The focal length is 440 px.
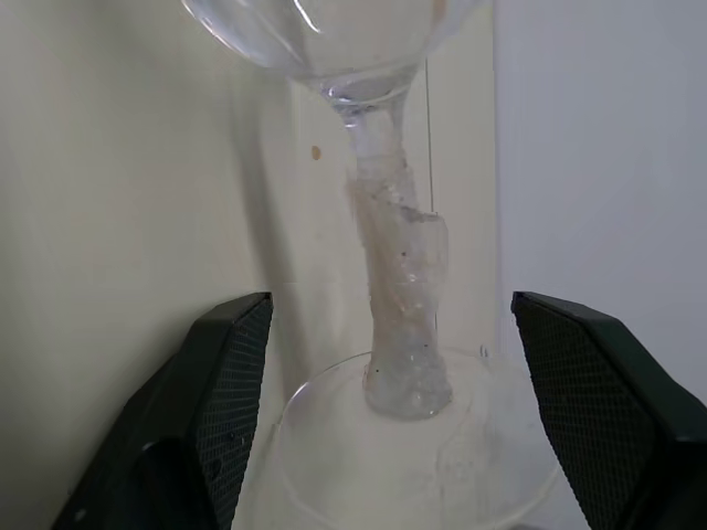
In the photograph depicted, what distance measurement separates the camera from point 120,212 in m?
0.078

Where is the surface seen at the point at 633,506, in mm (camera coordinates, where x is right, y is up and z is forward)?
(41, -34, 61)

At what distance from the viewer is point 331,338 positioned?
146mm

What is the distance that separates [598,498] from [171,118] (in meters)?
0.103

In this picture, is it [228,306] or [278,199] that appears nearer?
[228,306]

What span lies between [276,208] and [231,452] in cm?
7.1

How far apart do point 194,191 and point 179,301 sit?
0.024 metres

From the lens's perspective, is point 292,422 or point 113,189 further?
point 292,422

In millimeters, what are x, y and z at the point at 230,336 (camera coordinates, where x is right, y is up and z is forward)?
(-19, -12, 72)

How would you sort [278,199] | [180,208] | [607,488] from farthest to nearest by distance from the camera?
[278,199]
[180,208]
[607,488]

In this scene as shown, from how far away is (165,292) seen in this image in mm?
85

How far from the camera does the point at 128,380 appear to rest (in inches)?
3.09

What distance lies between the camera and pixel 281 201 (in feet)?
0.410

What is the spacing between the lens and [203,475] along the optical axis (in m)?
0.060

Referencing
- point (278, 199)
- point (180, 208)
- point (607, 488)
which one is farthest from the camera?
point (278, 199)

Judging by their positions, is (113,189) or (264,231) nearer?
(113,189)

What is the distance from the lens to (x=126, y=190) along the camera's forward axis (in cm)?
7.9

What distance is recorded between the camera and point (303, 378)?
13.2 cm

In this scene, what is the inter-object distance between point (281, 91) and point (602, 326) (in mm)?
98

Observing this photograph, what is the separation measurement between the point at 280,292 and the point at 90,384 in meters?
0.059

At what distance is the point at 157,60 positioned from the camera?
0.085 metres

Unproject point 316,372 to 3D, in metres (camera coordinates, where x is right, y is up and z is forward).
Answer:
(-0.009, -0.034, 0.135)
